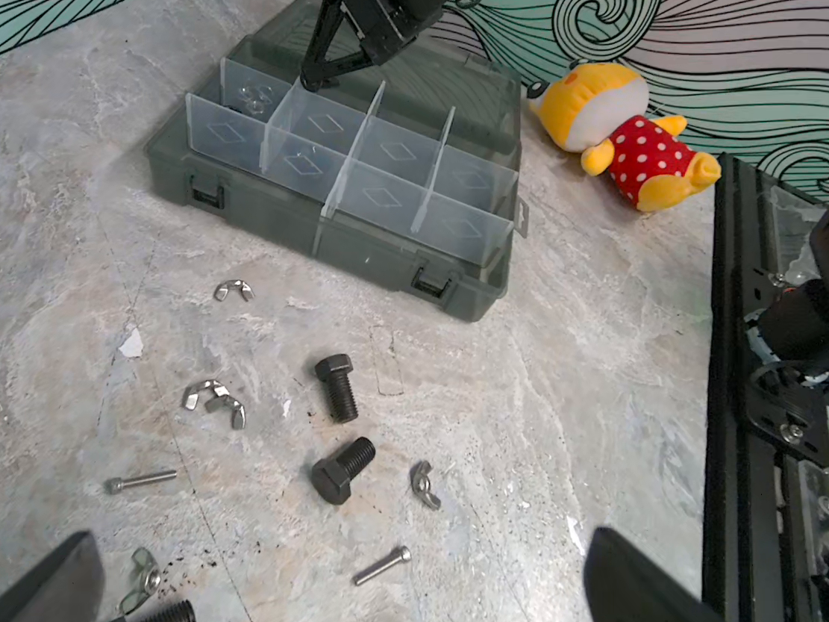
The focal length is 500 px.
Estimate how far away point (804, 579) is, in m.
0.337
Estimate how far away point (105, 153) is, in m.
0.444
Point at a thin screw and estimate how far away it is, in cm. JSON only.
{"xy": [396, 556], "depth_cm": 29.5}
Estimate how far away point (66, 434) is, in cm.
30.1
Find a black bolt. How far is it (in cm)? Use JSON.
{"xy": [336, 469], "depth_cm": 29.9}
